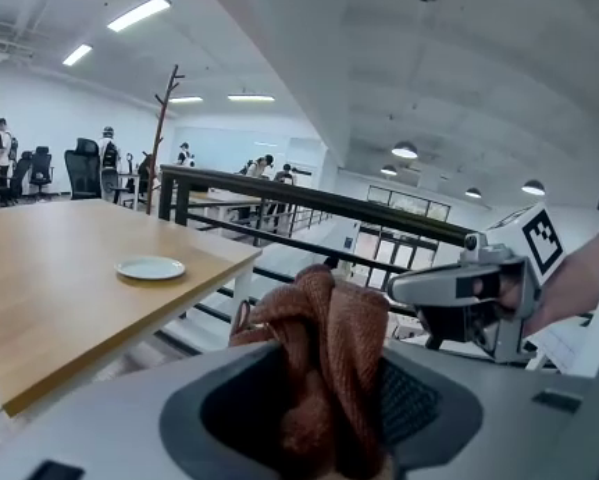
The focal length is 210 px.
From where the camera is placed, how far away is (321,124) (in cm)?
321.0

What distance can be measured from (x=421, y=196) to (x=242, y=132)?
4.81 m

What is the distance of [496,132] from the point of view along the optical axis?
9.700 feet

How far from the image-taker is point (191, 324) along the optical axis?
48.80 inches

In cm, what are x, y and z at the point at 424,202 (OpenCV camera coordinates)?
(329.8, -99.3, 494.6)

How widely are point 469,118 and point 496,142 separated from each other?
1076 millimetres

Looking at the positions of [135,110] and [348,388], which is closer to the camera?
[348,388]

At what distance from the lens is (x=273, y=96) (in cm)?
398.0

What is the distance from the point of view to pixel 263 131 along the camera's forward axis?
4531 mm

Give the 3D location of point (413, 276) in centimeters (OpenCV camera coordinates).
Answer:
(10.2, 3.3, 17.1)

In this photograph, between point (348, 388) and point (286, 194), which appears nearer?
point (348, 388)

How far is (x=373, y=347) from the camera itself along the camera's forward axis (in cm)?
8.0

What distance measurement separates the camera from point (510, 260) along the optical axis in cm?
12.8

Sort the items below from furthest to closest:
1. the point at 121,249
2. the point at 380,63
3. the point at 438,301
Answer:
the point at 380,63
the point at 121,249
the point at 438,301

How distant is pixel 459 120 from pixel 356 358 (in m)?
5.02

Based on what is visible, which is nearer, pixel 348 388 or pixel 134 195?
pixel 348 388

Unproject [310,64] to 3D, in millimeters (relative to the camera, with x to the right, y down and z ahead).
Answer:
(93, -1993, 1964)

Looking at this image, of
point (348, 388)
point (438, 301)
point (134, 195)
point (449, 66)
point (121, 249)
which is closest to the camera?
point (348, 388)

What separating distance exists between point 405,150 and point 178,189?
351.3 cm

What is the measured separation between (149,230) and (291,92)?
2.07 meters

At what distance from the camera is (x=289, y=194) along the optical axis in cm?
75.2

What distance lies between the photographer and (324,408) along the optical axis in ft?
0.26

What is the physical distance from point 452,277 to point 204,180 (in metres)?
0.97
